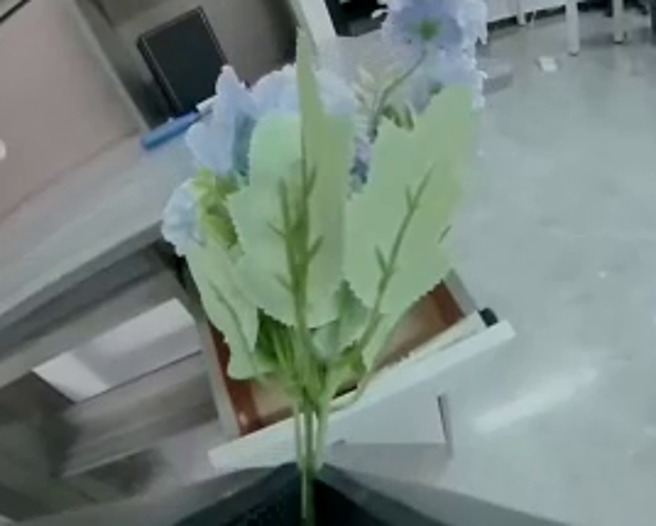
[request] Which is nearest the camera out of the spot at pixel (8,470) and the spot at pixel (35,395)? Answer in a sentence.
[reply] In this photo, of the spot at pixel (8,470) and the spot at pixel (35,395), the one closer to the camera is the spot at pixel (8,470).
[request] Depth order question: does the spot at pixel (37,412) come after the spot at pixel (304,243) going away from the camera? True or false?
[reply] True.
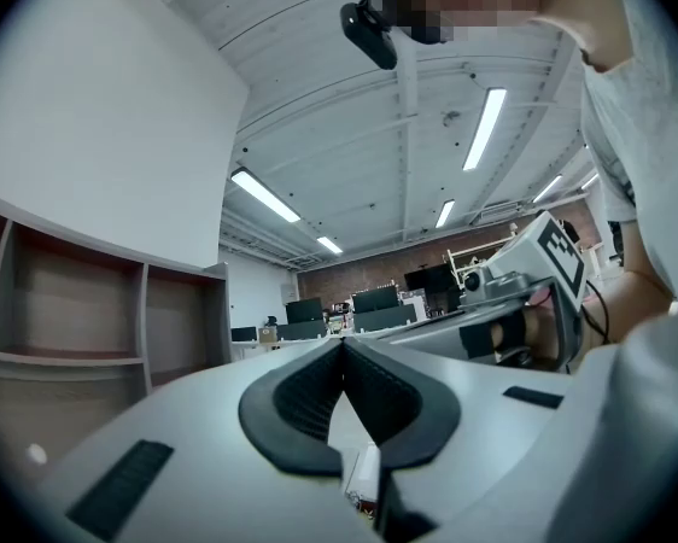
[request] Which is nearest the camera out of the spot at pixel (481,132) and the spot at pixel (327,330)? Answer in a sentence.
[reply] In this photo, of the spot at pixel (481,132) and the spot at pixel (327,330), the one closer to the camera is the spot at pixel (481,132).
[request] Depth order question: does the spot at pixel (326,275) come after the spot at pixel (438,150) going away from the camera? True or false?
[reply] True.
